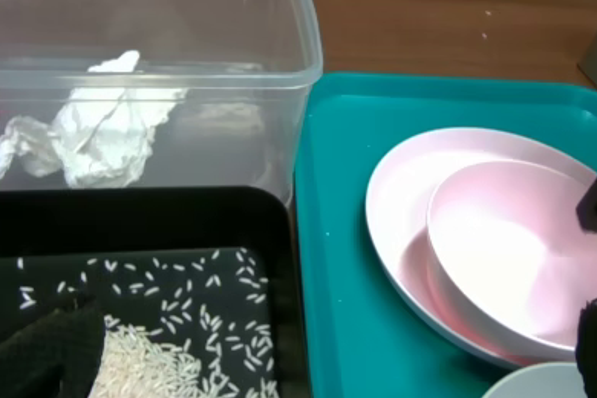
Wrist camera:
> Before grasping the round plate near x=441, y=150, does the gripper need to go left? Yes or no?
no
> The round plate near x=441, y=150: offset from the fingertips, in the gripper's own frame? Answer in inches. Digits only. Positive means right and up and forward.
(2.8, -3.6, 9.9)
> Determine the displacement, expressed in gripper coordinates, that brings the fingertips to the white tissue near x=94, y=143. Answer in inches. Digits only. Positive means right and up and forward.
(-5.1, -1.6, 6.3)
